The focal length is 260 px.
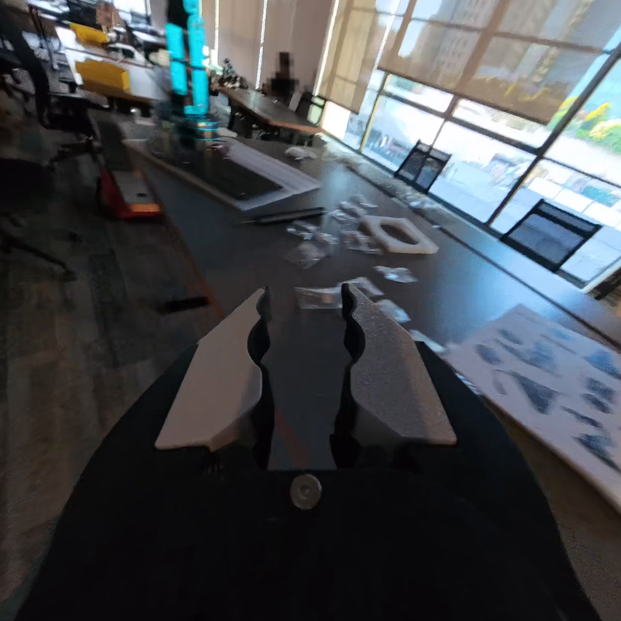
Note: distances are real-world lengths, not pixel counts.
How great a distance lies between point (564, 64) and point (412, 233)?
11.801ft

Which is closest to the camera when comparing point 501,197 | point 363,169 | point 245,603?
point 245,603

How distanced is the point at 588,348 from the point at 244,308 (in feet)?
1.77

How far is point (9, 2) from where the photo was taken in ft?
15.46

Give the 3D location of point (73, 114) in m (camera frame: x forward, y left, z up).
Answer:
(2.055, 1.871, 1.550)

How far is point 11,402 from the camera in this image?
3.427 feet

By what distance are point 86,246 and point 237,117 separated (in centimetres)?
298.5

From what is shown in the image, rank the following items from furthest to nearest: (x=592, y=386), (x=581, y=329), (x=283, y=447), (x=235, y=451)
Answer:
1. (x=581, y=329)
2. (x=592, y=386)
3. (x=283, y=447)
4. (x=235, y=451)

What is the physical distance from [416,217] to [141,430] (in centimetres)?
72.4

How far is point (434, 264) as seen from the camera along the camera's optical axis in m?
0.49

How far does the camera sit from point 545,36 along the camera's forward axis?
8.179 feet

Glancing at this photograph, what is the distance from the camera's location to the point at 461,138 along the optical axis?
3.27 meters

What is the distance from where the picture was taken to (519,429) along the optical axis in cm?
26.8

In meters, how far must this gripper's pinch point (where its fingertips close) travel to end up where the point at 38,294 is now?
1.93

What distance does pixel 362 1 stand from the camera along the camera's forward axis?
3.72 metres

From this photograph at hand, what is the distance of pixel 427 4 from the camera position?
316.3cm

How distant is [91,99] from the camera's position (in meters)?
2.08

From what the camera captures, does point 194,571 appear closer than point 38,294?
Yes

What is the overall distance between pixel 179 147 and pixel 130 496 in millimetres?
657

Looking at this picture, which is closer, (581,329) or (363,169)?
(581,329)

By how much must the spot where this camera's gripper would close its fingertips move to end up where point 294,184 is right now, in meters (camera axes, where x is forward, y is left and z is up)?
(0.441, 0.034, 0.273)

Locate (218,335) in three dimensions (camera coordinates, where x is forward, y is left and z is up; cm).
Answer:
(9.7, 3.4, -0.9)

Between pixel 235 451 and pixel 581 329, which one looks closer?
pixel 235 451

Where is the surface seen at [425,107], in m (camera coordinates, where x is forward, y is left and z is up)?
(3.484, -1.533, 2.718)

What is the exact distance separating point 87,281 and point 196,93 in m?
1.58

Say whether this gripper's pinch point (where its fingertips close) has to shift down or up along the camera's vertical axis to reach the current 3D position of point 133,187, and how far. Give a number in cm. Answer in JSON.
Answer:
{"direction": "up", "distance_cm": 49.7}

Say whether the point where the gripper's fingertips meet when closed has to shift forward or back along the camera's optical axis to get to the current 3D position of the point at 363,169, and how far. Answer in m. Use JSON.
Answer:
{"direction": "forward", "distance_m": 0.695}
